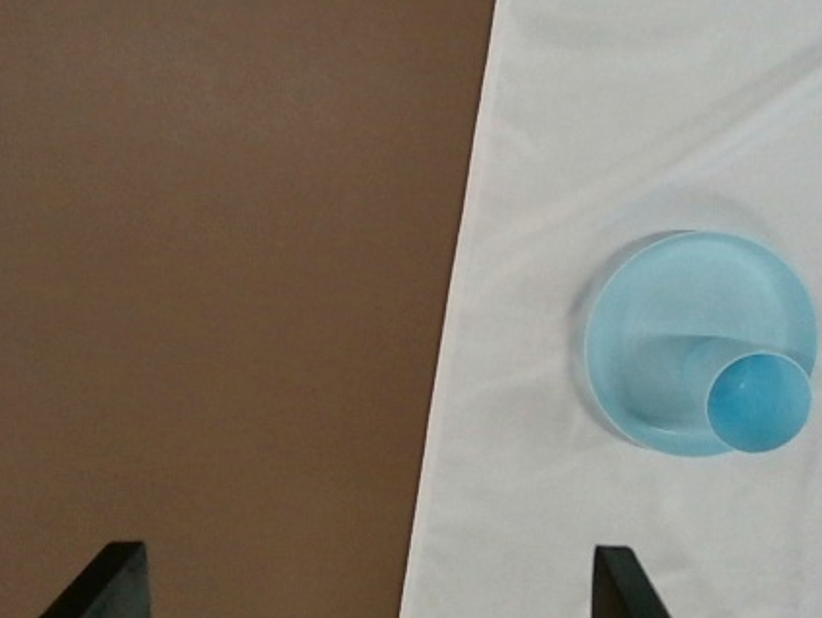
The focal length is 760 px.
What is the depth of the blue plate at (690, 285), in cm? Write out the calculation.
Actual span ≈ 18.6 cm
Opposite edges: (610, 418), (779, 257)
Apparent span = √((779 - 610)² + (418 - 257)²) = 233 px
Depth = focal length × actual span / apparent span = 760 × 18.6 / 233 = 60.7 cm
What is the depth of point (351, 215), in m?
0.606
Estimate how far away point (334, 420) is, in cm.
63.6
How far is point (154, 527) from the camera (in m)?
0.659
